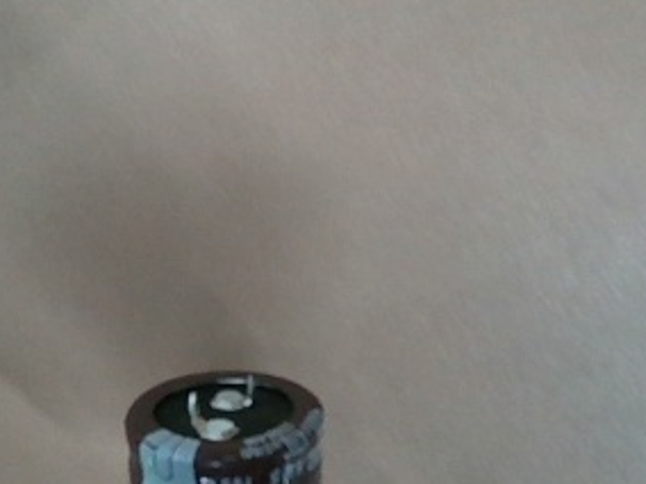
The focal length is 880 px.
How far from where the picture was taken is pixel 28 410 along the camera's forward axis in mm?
191

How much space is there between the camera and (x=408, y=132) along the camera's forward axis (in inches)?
6.98

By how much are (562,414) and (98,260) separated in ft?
0.346

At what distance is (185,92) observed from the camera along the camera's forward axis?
0.174 metres

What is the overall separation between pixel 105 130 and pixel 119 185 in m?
0.011

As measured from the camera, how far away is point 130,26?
17.0 centimetres

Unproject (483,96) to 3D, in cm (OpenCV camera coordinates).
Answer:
(3.1, -2.9, 17.6)

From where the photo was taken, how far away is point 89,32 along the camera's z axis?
171 millimetres

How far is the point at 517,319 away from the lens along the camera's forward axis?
0.617ft

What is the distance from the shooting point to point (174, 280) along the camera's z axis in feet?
0.605

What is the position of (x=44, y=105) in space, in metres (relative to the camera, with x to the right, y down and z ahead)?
(-0.056, -0.027, 0.174)

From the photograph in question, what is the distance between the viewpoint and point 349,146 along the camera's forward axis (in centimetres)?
17.8

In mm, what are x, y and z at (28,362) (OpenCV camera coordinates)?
(-64, 26, 188)

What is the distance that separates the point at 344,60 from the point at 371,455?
0.283ft

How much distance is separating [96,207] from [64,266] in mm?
15

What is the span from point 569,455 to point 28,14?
14.7 cm

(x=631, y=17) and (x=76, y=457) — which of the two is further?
(x=76, y=457)

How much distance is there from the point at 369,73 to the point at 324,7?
0.051ft

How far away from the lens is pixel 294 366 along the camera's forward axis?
190 mm
